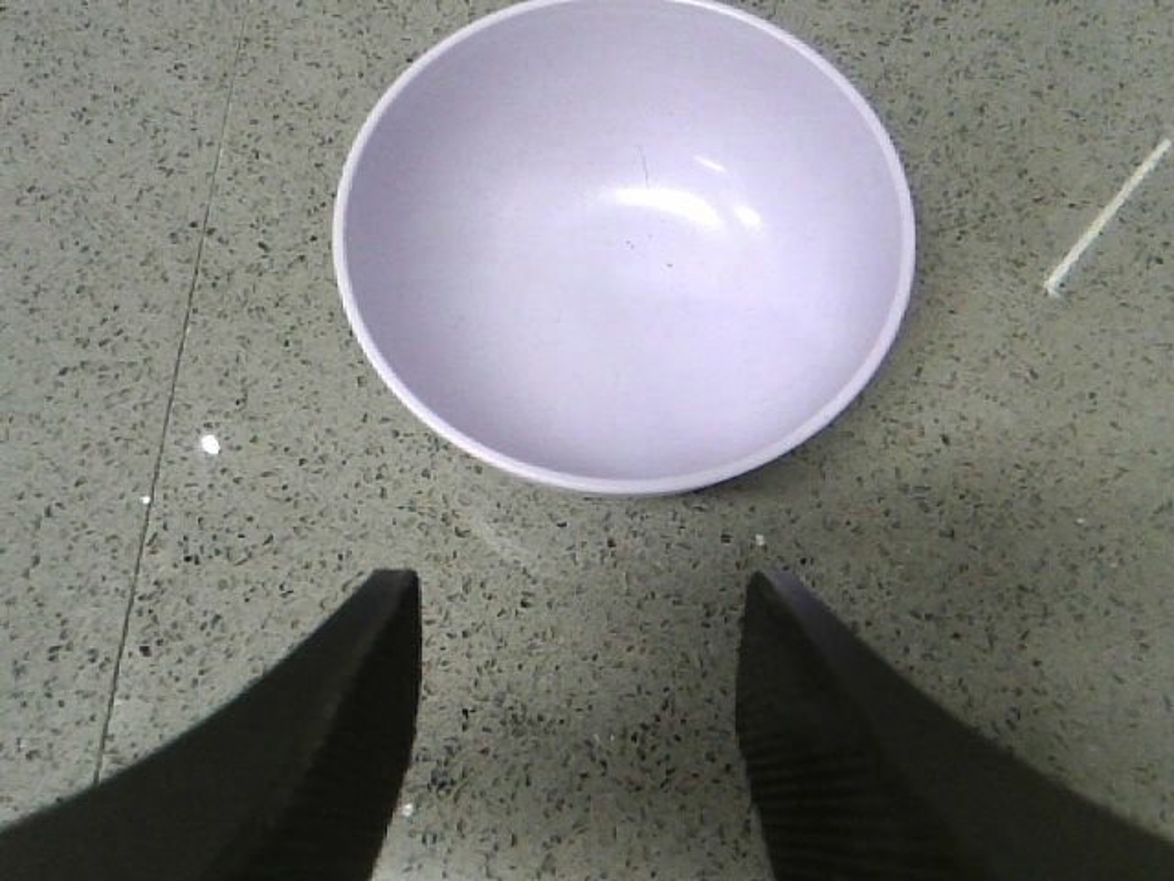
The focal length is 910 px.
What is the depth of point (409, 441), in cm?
25.3
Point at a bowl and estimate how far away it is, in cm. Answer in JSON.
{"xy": [624, 241], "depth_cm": 26.4}
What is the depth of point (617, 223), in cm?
26.5
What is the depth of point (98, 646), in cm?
23.4
